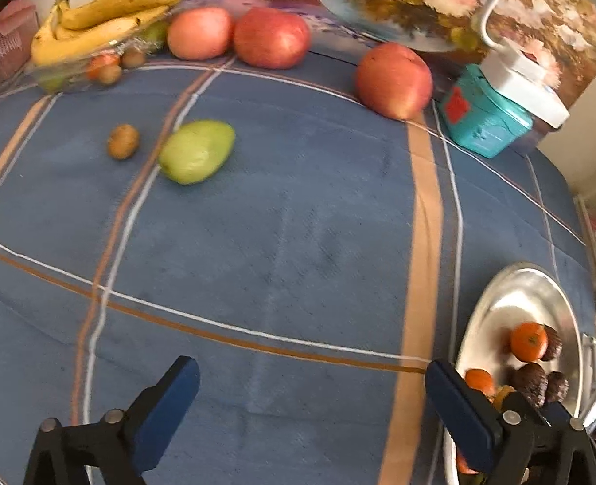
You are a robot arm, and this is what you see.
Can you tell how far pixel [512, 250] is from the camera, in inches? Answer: 8.1 inches, roughly.
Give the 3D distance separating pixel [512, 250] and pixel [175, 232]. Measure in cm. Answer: My estimate is 28.9 centimeters.
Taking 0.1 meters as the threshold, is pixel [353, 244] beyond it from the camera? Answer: yes
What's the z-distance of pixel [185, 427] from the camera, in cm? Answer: 11.7 centimeters.
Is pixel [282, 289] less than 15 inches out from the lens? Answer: yes
